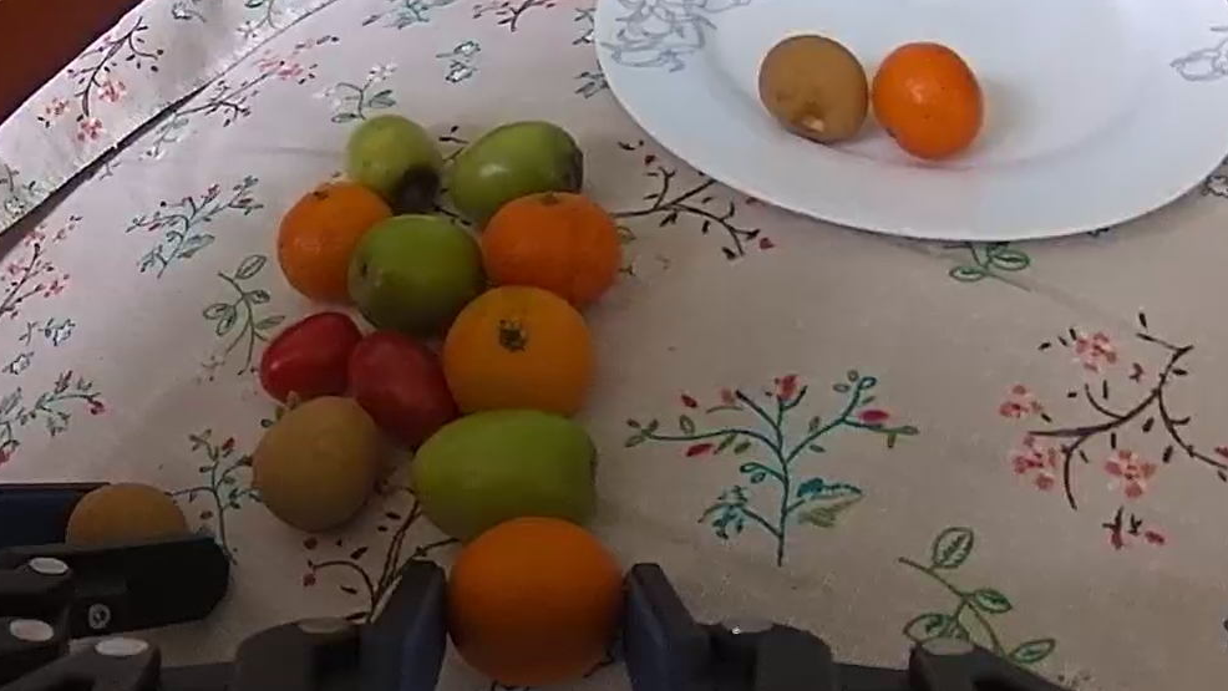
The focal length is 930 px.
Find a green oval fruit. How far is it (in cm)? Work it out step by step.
Position in the image: (502, 472)
Edges: (412, 484), (595, 461)
Apparent size = sqrt((595 - 412)^2 + (484 - 461)^2) = 184 px
Actual size ≈ 3.6 cm
Distance = focal length * actual size / apparent size = 930 * 3.6 / 184 = 18.2 cm
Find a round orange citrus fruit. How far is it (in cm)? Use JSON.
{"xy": [534, 598], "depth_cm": 13.1}
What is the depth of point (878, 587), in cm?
16.0
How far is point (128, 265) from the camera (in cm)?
28.7
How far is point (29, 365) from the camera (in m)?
0.27
